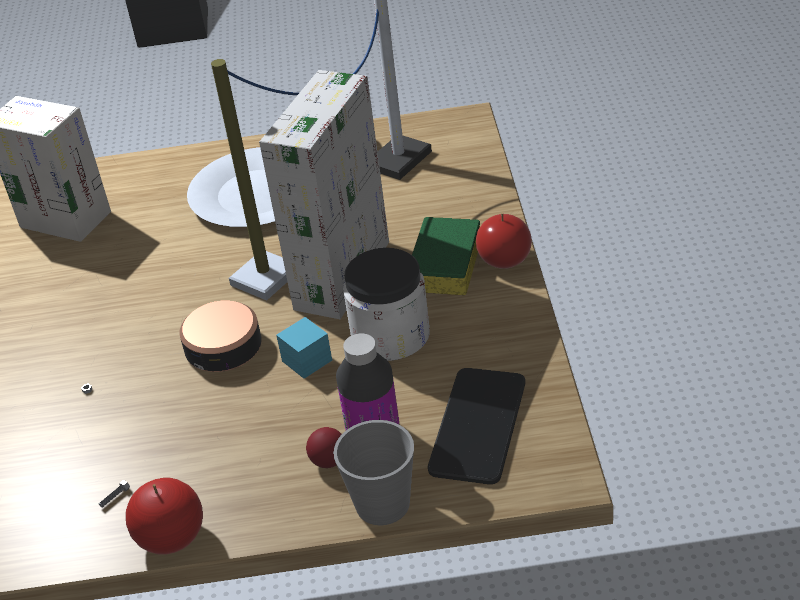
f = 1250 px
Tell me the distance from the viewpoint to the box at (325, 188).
4.2 feet.
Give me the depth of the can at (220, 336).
4.4 feet.
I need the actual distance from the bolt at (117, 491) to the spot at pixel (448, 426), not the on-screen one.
1.1 feet.
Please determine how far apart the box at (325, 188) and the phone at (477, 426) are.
1.0 feet.
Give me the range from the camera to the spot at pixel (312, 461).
4.0 feet.
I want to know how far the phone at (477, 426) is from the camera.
4.1 feet.
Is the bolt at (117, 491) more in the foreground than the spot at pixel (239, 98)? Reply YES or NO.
YES.
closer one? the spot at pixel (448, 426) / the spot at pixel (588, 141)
The spot at pixel (448, 426).
